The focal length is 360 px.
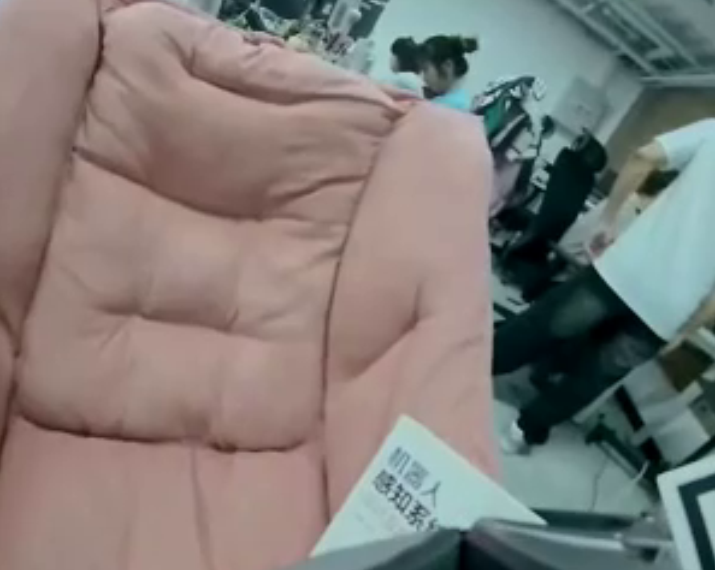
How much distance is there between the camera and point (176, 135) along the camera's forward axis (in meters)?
0.40

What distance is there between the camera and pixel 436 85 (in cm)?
163.7

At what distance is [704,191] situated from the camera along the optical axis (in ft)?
2.34

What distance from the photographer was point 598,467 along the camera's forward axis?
4.174 feet

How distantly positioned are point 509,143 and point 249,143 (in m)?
1.48

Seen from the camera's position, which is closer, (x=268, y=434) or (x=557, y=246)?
(x=268, y=434)

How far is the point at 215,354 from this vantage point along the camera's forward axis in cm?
42.6

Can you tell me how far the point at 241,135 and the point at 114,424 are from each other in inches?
13.66

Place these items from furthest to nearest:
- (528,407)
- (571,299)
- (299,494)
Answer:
(528,407), (571,299), (299,494)

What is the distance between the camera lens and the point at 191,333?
427mm

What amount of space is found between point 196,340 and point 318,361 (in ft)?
0.49

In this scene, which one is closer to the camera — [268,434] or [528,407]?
[268,434]

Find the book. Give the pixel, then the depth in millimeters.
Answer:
(412,482), 280 millimeters

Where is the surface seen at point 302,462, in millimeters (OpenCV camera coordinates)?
(-77, 219, 427)

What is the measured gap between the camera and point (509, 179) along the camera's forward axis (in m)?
1.71

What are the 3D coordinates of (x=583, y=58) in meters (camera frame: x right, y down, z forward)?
(2.443, -2.794, 3.500)

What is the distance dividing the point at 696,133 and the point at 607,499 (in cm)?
144.3

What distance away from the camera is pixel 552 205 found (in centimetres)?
158.6
